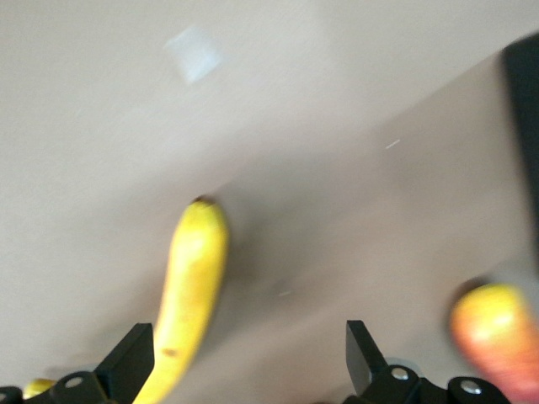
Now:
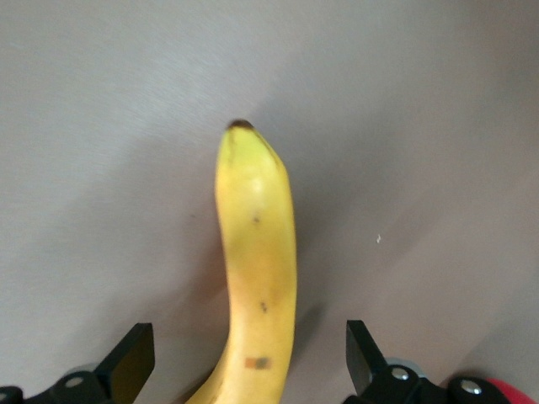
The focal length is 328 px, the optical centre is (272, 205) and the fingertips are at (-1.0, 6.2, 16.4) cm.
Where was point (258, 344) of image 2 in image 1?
[174, 341]
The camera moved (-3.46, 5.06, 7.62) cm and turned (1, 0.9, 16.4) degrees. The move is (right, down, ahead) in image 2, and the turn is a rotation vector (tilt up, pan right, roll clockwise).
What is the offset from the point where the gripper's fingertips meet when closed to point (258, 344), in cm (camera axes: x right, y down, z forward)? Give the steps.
Same point in image 1: (174, 341)
Lens distortion: small
Corrected for the turn = (174, 341) rotated by (-1, -0.9, -16.4) degrees = (211, 371)
Parallax in x = 211 - 258 = -47 px
Pixels from centre = 211 - 272 = -61 px
Depth = (focal length * move right - pixels from centre * move ahead) / parallax = (328 * (-3.46) - (-61) * 7.62) / (-47) = (-1134.88 - (-464.82)) / (-47) = -670.06 / (-47) = 14.3 cm
Right of the camera = (x - centre x) * depth / focal length = (258 - 272) * 14.3 / 328 = -0.6 cm
Down from the camera = (y - centre y) * depth / focal length = (344 - 205) * 14.3 / 328 = 6.1 cm
Offset = (right, down, depth) - fingertips = (-0.6, 6.1, 14.3) - (-1.0, 6.2, 16.4) = (0.4, -0.1, -2.1) cm
Between the fingers? yes
